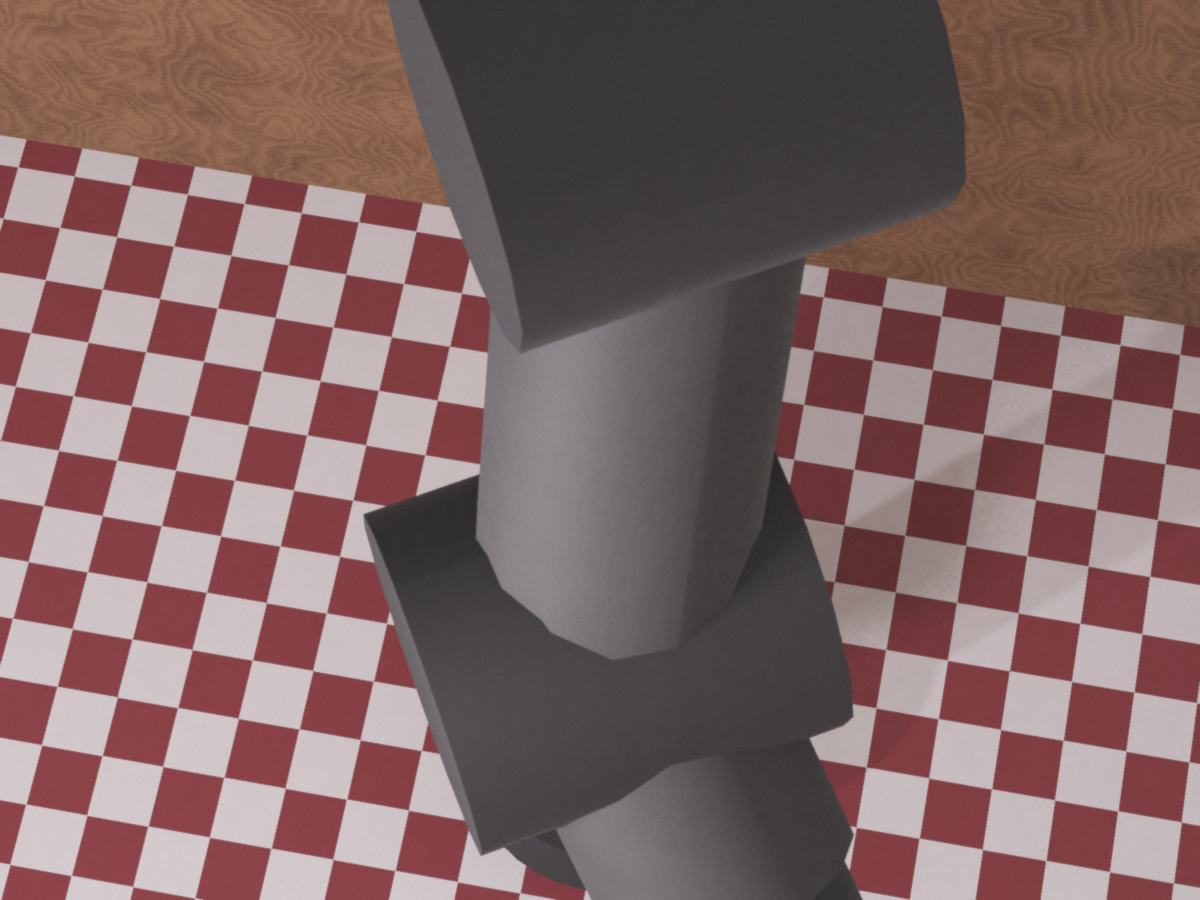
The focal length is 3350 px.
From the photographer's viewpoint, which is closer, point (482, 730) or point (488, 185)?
point (488, 185)

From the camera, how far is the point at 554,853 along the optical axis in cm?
117.1

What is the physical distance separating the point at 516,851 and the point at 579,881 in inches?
0.98

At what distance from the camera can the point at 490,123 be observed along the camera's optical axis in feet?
1.886

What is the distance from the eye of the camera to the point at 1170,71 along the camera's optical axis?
1.108 meters

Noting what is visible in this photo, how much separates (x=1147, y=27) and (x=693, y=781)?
1.479 feet

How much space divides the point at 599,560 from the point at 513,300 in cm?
9.5

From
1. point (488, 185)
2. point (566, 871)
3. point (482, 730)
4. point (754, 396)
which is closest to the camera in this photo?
point (488, 185)

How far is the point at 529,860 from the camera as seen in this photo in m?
1.188

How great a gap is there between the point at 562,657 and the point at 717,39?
165mm

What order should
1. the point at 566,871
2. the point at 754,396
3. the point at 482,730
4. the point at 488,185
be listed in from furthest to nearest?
the point at 566,871 → the point at 482,730 → the point at 754,396 → the point at 488,185

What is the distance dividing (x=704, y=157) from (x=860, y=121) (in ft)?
0.094

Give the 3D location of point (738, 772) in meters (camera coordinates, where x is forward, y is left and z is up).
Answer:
(0.721, -0.030, -0.069)

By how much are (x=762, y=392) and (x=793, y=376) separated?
0.624 meters

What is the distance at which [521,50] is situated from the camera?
0.576 metres

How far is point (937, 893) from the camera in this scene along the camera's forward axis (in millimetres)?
1196

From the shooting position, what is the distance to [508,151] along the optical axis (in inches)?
22.65

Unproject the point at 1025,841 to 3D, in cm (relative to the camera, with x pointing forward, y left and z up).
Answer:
(120.3, -15.3, -14.1)

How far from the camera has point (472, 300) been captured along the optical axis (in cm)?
129.0

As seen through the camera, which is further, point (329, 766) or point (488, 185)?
point (329, 766)

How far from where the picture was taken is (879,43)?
0.583m

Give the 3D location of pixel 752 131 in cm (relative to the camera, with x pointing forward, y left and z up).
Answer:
(58.4, -2.7, 5.6)
